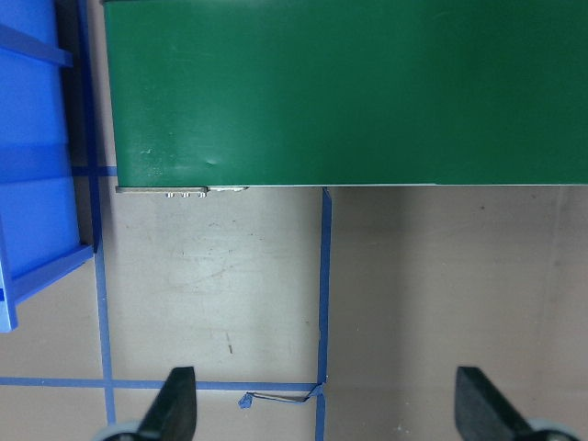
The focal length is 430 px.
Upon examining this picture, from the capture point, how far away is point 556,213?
0.44 m

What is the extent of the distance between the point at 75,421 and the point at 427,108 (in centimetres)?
50.2

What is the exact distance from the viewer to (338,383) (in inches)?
18.72

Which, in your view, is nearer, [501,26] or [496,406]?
[496,406]

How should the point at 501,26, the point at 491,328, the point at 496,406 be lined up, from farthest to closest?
1. the point at 491,328
2. the point at 501,26
3. the point at 496,406

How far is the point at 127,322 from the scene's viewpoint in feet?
1.52

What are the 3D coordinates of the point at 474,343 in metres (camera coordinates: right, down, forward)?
(0.194, 0.132, 0.465)

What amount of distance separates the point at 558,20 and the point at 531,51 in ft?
0.10

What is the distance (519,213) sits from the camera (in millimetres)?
438

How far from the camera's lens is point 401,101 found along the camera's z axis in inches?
13.85

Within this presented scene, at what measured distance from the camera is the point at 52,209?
39.3cm

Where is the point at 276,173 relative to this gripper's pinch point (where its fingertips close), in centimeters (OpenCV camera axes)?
(-3.0, -9.9, 20.2)

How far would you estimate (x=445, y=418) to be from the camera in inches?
19.01

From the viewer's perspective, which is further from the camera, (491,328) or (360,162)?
(491,328)

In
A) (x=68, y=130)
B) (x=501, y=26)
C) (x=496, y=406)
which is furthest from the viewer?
(x=68, y=130)

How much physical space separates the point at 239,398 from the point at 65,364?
0.20 meters

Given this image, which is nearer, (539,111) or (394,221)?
(539,111)

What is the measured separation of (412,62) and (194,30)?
0.18 meters

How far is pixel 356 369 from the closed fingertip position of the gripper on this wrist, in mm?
334

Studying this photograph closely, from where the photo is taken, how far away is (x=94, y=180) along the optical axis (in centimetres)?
43.4

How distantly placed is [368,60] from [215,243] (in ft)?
0.77

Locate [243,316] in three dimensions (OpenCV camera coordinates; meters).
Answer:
(-0.057, 0.102, 0.461)

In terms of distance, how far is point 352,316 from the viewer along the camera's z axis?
0.46 meters

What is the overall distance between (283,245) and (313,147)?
127mm

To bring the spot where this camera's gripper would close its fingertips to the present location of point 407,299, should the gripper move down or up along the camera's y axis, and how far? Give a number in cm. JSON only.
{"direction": "down", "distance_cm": 2.6}

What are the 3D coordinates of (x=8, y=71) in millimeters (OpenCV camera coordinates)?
(-224, -117, 329)

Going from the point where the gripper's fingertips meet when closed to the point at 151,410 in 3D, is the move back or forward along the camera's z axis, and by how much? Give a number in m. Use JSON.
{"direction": "back", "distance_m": 0.043}
